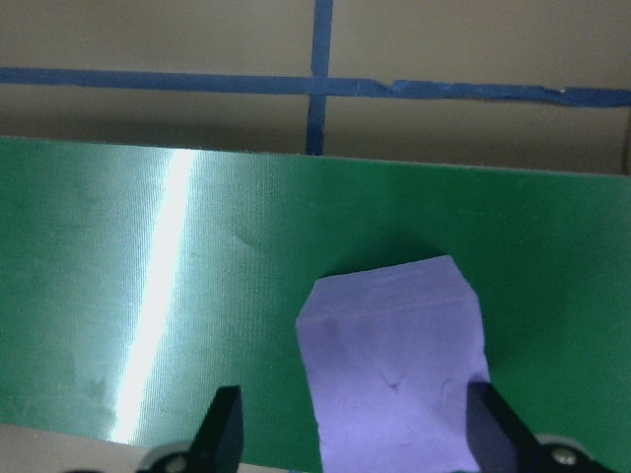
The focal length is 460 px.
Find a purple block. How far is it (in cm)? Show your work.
Position in the image: (390, 337)
Edge pixels: (310, 388), (485, 359)
Apparent size = √((485 − 310)² + (388 − 359)²) = 177 px
Real size ≈ 6.3 cm
Distance from the camera = focal length × real size ÷ apparent size = 460 × 6.3 ÷ 177 = 16.4 cm
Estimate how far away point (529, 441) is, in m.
0.113
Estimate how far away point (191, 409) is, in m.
0.221
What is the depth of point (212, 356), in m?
0.216
